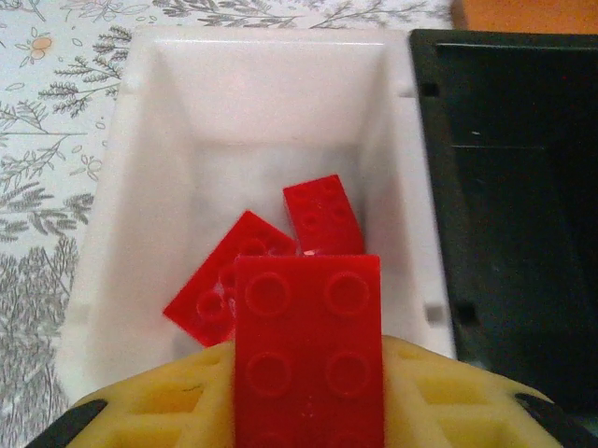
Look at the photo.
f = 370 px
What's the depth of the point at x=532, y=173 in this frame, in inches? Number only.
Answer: 8.7
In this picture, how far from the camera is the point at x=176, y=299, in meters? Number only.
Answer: 0.165
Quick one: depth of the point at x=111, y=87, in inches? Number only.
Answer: 9.6
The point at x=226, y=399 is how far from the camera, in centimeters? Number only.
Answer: 6.7
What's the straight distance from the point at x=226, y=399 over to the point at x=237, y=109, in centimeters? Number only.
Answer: 15.8
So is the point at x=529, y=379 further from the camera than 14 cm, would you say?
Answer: yes
